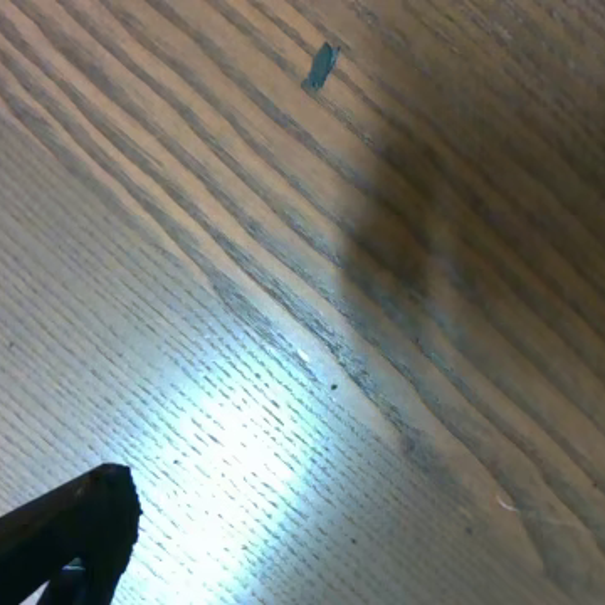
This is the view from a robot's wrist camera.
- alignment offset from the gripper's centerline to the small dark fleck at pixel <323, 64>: 18 mm left, 65 mm up
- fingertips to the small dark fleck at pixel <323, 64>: 127 mm
